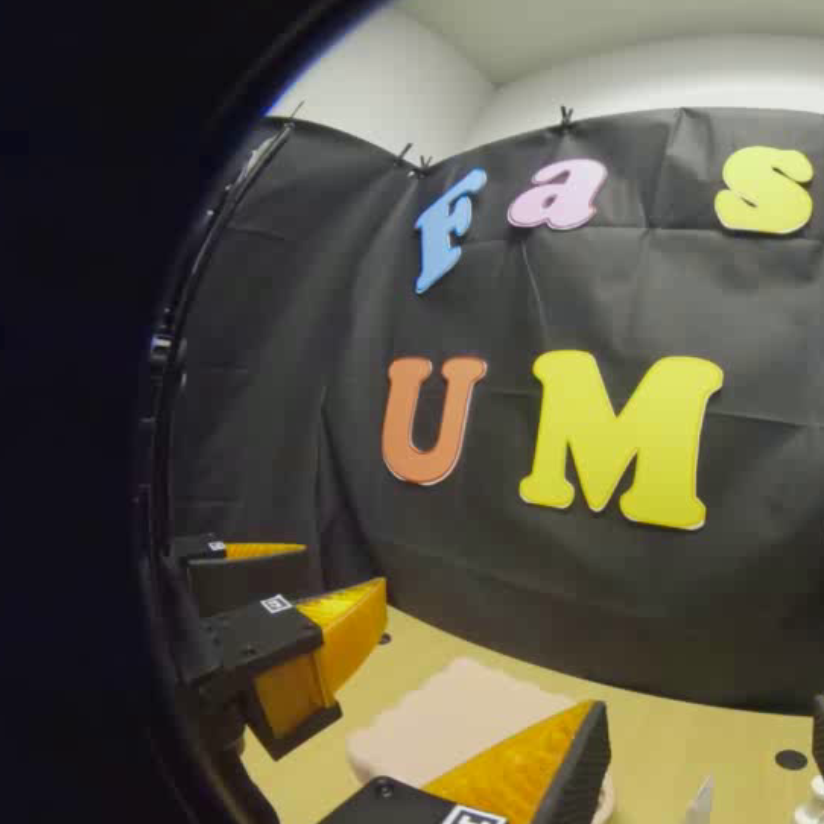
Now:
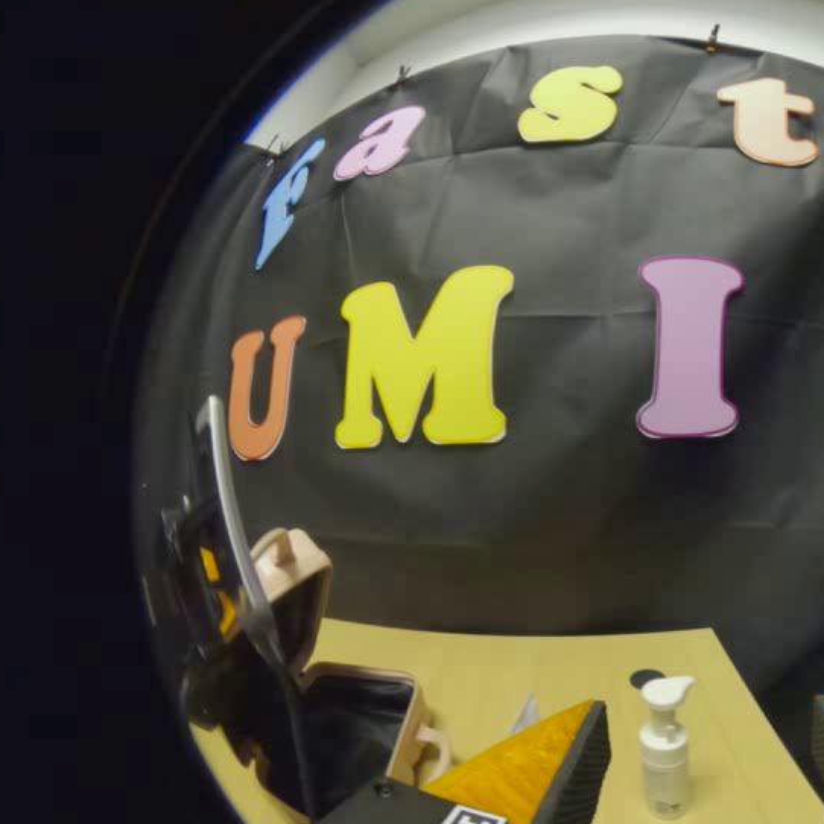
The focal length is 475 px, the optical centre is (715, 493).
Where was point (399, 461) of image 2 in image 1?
[585, 525]
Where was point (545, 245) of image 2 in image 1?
[752, 344]
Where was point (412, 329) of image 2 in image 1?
[615, 406]
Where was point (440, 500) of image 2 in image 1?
[625, 571]
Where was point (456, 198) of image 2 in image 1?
[657, 277]
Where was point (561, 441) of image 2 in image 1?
[757, 540]
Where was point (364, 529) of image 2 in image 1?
[535, 580]
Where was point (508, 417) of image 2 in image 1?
[708, 509]
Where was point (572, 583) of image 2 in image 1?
[735, 663]
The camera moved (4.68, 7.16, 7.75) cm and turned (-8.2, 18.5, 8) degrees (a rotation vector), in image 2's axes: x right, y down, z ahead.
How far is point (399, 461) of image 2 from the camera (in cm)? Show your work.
Match in image 1: (585, 525)
Lens distortion: too large to triangulate
Depth by eye: about 63.7 cm
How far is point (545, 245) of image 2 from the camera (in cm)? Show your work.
Match in image 1: (752, 344)
Lens distortion: too large to triangulate
Depth by eye: about 63.4 cm
